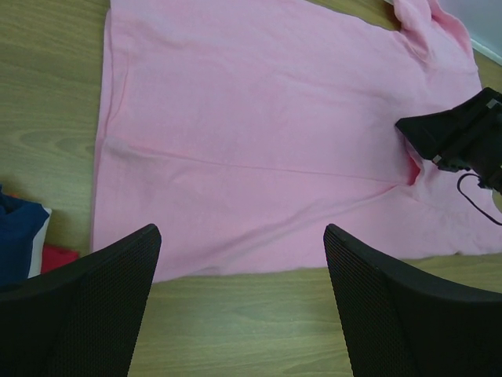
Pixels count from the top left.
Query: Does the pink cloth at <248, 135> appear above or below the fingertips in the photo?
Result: above
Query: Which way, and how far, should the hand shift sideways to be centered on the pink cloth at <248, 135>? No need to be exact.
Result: right by 1 mm
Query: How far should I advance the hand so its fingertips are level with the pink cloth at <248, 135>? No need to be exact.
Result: 189 mm
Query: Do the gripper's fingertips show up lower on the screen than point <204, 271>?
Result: no
